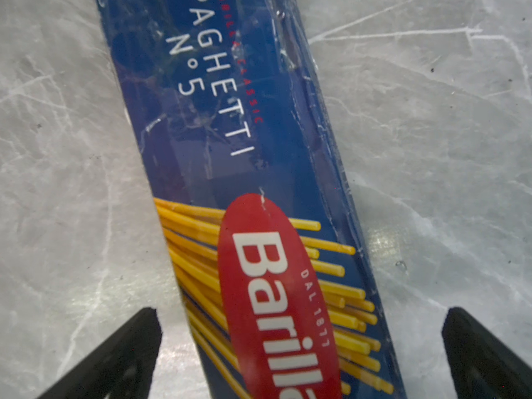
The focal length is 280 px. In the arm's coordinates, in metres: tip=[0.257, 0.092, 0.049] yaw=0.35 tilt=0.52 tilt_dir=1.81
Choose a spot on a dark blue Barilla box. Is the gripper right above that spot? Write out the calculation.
Dark blue Barilla box: at (244, 137)
Where the gripper would land: (301, 321)
Error right in the picture: about -0.020 m
Error up in the picture: about 0.058 m
Picture right, in the arm's axes = (cos(yaw), sin(yaw)) = (cos(0.35), sin(0.35)) = (0.939, 0.343)
Picture up, in the arm's axes = (-sin(yaw), cos(yaw)) = (-0.343, 0.939)
Move = error right * picture right + error up * picture up = -0.020 * (0.939, 0.343) + 0.058 * (-0.343, 0.939) = (-0.039, 0.048) m
Target = tip + move = (0.257, 0.092) + (-0.039, 0.048) = (0.218, 0.140) m
Length of the move = sqrt((-0.039)^2 + 0.048^2) = 0.062 m
Lined up (within 0.02 m)? 0.062 >= 0.02, so no
